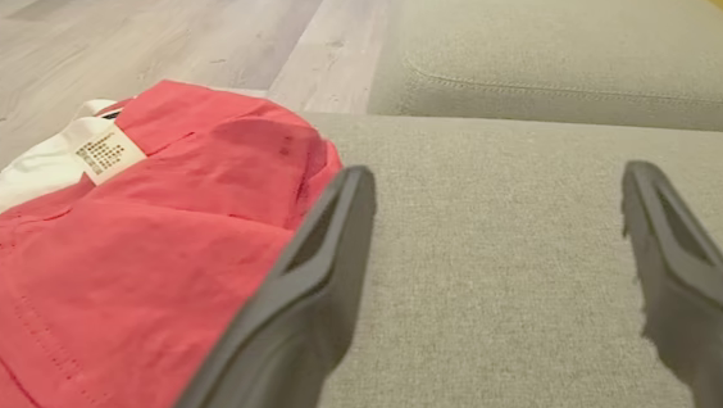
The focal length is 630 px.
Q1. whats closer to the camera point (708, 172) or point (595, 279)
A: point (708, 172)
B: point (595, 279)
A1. B

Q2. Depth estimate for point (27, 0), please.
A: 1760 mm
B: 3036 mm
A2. A

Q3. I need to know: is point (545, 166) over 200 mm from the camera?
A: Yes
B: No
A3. A

